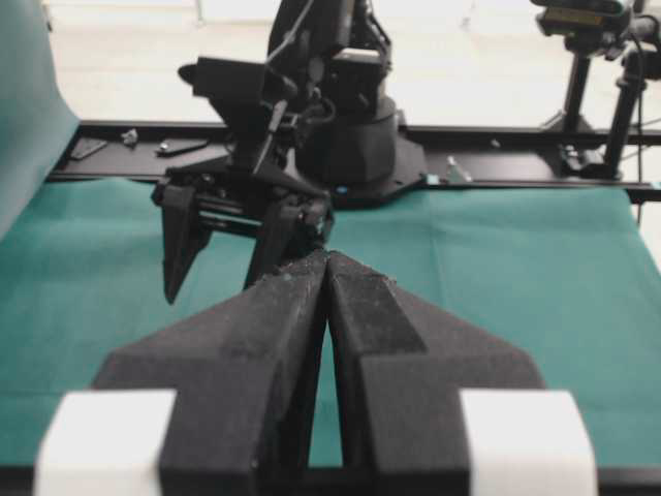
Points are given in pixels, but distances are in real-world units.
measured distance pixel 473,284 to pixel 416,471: 56 centimeters
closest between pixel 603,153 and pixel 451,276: Pixel 451,276
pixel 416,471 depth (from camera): 5 centimeters
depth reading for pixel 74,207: 69 centimeters
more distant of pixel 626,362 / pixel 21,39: Pixel 21,39
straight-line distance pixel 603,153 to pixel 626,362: 36 centimeters
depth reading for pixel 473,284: 59 centimeters
